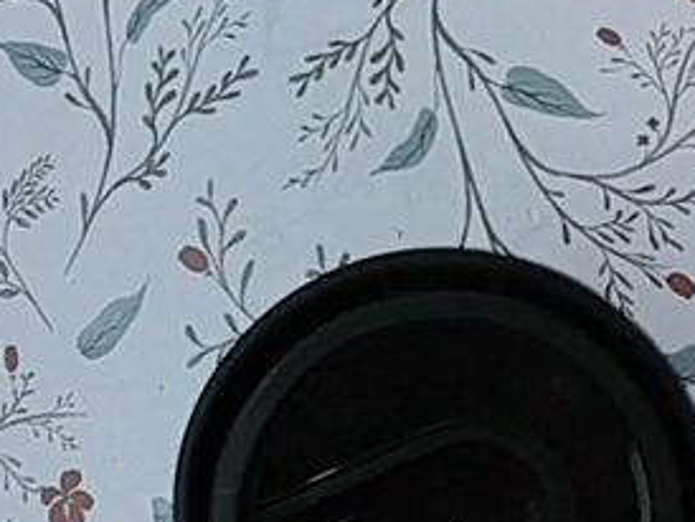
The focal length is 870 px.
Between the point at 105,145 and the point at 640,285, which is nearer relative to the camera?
the point at 640,285

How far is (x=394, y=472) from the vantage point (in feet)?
0.460

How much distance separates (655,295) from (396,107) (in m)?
0.098

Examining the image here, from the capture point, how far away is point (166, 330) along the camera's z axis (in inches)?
10.28

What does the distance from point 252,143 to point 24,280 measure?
0.288ft

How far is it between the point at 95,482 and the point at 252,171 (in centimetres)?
10.8

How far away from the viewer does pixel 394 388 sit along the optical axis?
142 millimetres

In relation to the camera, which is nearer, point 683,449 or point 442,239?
point 683,449

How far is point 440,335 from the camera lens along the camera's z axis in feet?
0.461

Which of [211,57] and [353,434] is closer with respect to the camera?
[353,434]

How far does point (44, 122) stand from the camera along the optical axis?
0.282m

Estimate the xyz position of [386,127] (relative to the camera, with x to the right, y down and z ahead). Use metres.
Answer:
(0.012, -0.041, 0.265)

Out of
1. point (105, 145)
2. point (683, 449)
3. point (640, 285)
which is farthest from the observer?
point (105, 145)

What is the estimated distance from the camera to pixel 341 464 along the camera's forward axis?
0.469 feet

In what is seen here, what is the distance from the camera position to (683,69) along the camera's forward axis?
255 millimetres

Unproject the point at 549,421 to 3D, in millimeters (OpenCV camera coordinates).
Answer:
(33, 27, 137)

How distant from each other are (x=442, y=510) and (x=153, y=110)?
183 mm

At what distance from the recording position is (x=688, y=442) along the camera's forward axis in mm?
132

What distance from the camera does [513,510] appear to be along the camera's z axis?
13.7 cm

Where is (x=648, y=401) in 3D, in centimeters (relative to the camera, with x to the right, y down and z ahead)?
(4.8, 2.3, 13.3)

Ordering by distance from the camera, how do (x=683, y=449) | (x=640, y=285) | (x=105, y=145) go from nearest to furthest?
(x=683, y=449) → (x=640, y=285) → (x=105, y=145)

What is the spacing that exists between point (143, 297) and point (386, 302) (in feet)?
0.465
